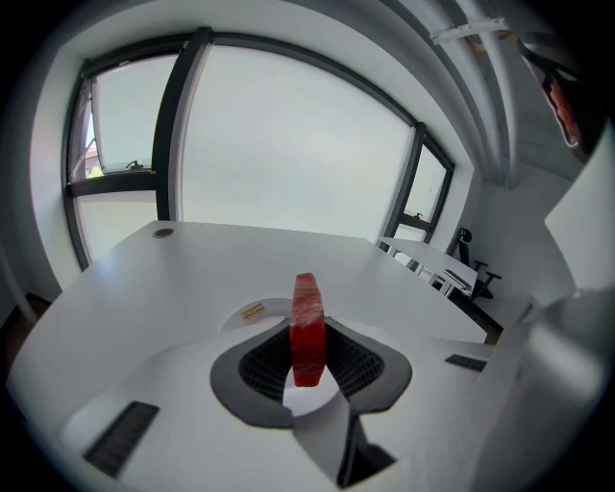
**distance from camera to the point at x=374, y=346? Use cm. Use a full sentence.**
Measured from the camera, the point at x=374, y=346 is 6.3 cm away.

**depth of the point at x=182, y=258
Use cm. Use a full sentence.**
Measured from the camera, the point at x=182, y=258 is 26.2 cm away.

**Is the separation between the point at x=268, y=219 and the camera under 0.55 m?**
no

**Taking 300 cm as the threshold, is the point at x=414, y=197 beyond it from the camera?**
no

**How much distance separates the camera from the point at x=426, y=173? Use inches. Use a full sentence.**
Seen from the camera, the point at x=426, y=173 lies at a depth of 43.7 in.

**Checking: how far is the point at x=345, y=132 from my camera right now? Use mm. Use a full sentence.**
From the lens, the point at x=345, y=132 is about 760 mm away.

